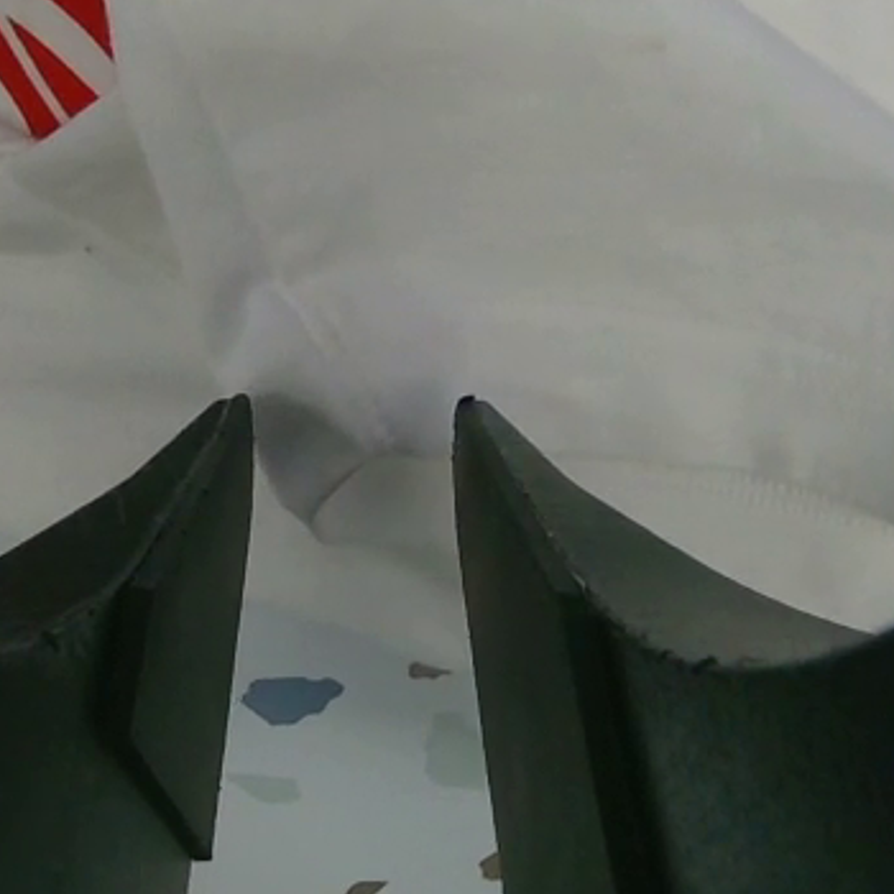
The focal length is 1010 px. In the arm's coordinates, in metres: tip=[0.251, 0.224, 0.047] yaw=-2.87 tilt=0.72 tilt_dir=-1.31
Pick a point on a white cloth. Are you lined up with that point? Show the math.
White cloth: at (642, 62)
Spot straight below the gripper: (350, 400)
Offset right in the image: about 0.043 m
Offset up in the image: about 0.053 m
Image right, in the arm's axes = (cos(yaw), sin(yaw)) = (cos(-2.87), sin(-2.87)) = (-0.963, -0.268)
Image up, in the arm's axes = (-sin(yaw), cos(yaw)) = (0.268, -0.963)
Move = offset right * image right + offset up * image up = 0.043 * (-0.963, -0.268) + 0.053 * (0.268, -0.963) = (-0.027, -0.063) m
New position = tip + move = (0.251, 0.224) + (-0.027, -0.063) = (0.224, 0.161) m
Length of the move = sqrt((-0.027)^2 + (-0.063)^2) = 0.069 m
Lined up (within 0.02 m)? 0.069 >= 0.02, so no
